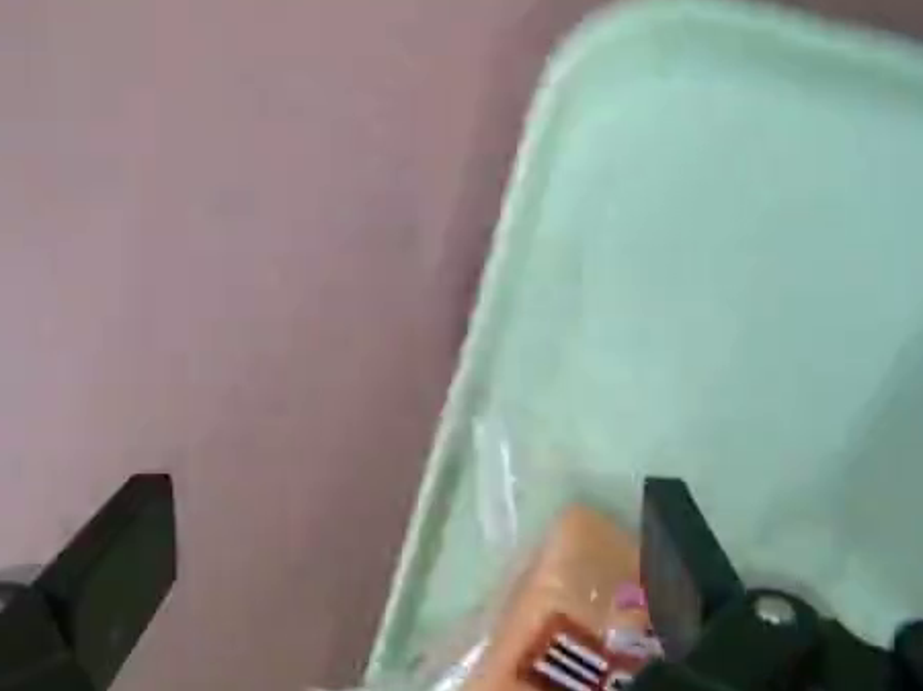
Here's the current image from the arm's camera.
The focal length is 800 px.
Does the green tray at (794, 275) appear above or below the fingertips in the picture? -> above
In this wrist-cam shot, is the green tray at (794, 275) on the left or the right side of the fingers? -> right
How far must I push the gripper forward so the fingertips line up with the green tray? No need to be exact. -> 6 centimeters
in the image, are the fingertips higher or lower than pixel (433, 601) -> higher
